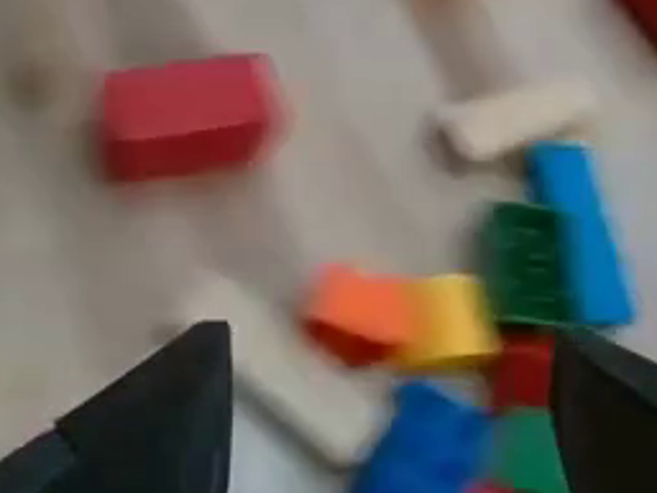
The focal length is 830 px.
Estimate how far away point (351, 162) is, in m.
0.329
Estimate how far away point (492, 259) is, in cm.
30.9
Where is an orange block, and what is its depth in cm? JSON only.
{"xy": [356, 310], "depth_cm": 26.8}
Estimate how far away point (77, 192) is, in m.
0.291
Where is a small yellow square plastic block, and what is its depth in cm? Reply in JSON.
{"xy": [453, 343], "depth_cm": 28.4}
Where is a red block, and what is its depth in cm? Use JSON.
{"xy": [187, 111], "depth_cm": 28.3}
